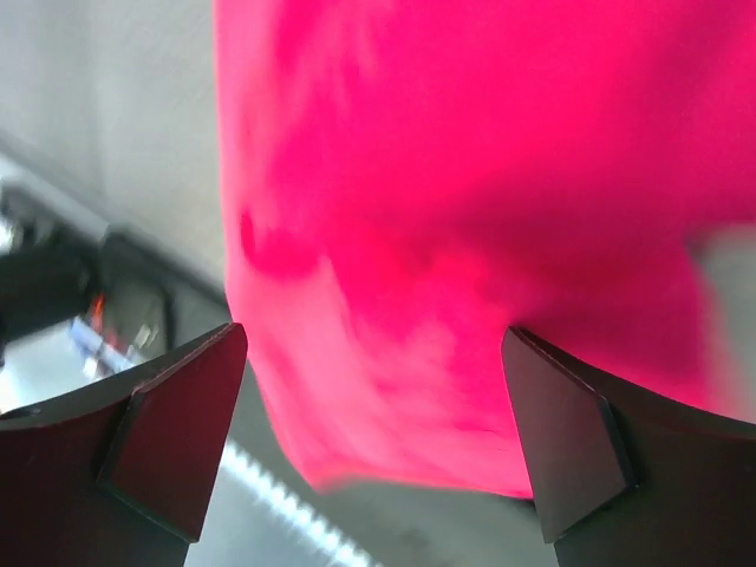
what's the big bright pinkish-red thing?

a piece of cloth

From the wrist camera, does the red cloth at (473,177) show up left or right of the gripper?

right

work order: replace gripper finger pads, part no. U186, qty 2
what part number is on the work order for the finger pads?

the part number is U186.

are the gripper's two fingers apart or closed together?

apart

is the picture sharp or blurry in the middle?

blurry

